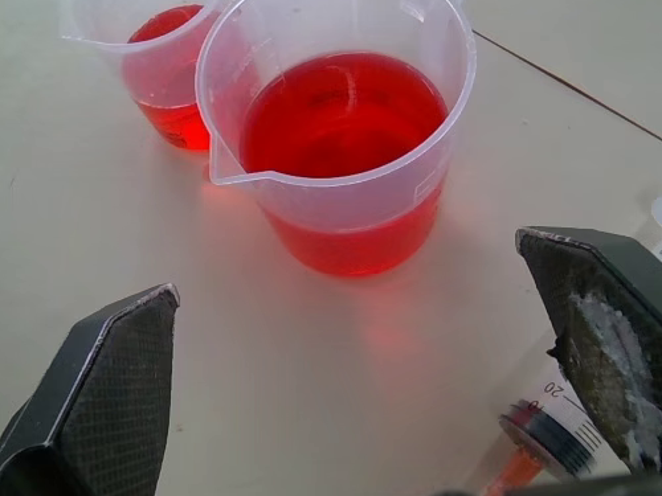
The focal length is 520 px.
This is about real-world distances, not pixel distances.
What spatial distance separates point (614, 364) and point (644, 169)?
0.212m

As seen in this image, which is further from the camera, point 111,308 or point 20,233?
point 20,233

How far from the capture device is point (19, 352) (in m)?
0.246

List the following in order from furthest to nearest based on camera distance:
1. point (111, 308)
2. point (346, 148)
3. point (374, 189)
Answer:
point (346, 148) > point (374, 189) > point (111, 308)

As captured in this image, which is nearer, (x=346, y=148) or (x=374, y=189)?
(x=374, y=189)

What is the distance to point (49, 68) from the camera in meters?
0.311

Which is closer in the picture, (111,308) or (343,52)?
(111,308)

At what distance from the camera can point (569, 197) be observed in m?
0.245

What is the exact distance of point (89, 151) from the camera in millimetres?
283

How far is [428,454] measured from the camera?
21.1 cm

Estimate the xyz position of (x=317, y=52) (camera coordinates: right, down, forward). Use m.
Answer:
(-0.006, -0.083, 0.221)

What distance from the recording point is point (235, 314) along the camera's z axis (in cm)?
23.9

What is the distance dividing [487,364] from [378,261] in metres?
0.063

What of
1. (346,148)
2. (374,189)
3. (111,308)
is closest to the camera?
(111,308)

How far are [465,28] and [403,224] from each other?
0.070m

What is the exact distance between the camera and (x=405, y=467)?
210mm

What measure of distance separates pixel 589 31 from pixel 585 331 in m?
0.262

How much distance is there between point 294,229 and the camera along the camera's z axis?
0.658 ft

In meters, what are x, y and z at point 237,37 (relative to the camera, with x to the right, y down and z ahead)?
(-0.036, -0.080, 0.198)

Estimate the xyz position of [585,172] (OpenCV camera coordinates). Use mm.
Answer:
(119, -35, 250)

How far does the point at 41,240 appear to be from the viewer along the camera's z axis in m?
0.266

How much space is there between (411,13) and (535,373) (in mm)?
150

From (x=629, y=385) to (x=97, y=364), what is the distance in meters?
0.070
